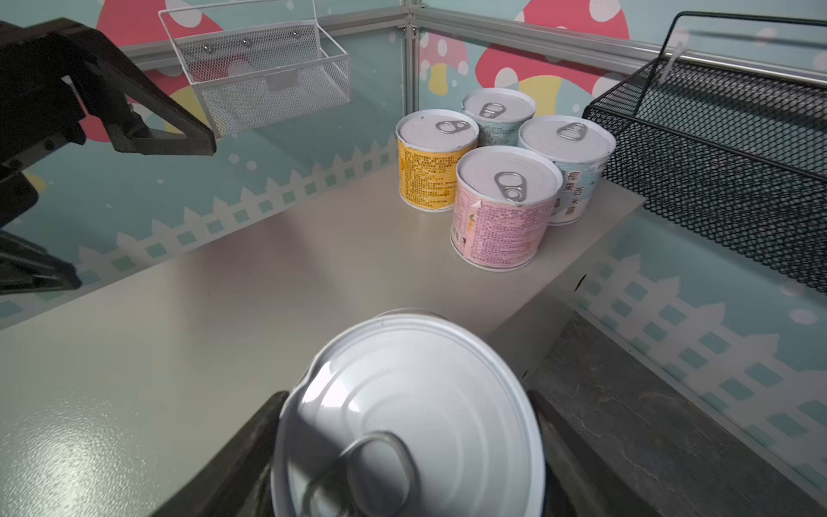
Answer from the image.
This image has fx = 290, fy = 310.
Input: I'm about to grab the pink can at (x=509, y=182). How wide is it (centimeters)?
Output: That'd be about 6.7 cm.
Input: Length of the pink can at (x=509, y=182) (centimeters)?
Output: That's around 9.5 cm.
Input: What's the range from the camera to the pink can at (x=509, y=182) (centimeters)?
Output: It's roughly 20.7 cm from the lens.
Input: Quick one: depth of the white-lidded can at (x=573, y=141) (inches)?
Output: The camera is 9.6 in from the white-lidded can at (x=573, y=141).
